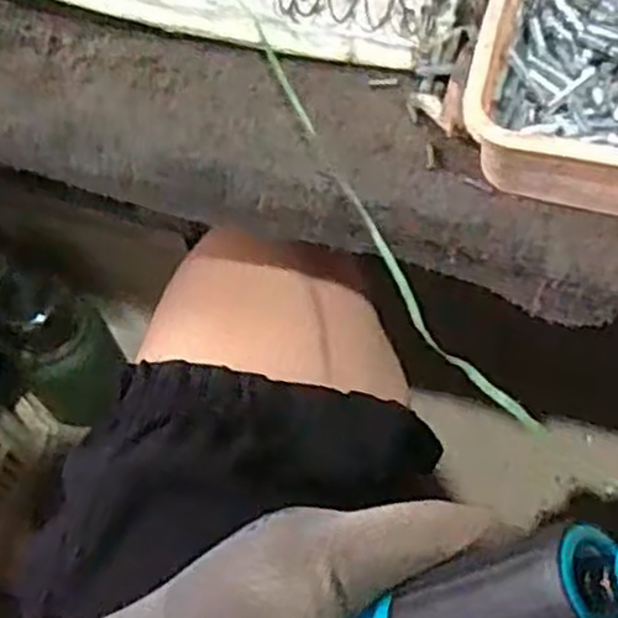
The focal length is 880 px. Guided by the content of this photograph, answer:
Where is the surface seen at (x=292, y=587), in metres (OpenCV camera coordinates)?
(-0.004, 0.078, 0.247)

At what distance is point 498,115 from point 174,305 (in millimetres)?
236

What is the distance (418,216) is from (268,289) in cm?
15.4

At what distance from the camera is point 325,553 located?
0.250 meters

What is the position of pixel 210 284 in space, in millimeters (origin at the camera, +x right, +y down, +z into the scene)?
(-56, -14, 506)

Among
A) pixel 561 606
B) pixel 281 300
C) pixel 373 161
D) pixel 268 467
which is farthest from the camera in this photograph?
pixel 281 300

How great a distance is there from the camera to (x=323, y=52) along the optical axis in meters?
0.397

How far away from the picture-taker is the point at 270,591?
24.7 centimetres

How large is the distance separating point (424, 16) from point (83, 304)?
0.568 m

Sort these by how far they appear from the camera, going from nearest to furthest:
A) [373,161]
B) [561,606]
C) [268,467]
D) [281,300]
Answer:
[561,606]
[373,161]
[268,467]
[281,300]

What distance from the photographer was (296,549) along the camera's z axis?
25.2 centimetres

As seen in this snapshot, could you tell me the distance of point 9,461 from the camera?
0.869 m

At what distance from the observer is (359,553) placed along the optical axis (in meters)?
0.249

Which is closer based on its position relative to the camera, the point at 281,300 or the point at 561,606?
the point at 561,606

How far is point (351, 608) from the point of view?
0.252m

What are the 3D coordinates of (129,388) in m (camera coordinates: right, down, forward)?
(-0.098, 0.044, 0.488)

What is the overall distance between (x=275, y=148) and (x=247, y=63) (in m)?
0.046

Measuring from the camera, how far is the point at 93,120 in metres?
0.399

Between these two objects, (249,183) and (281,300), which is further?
(281,300)

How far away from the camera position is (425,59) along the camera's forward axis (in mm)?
390

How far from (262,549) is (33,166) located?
23.0cm

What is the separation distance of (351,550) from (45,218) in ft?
2.144
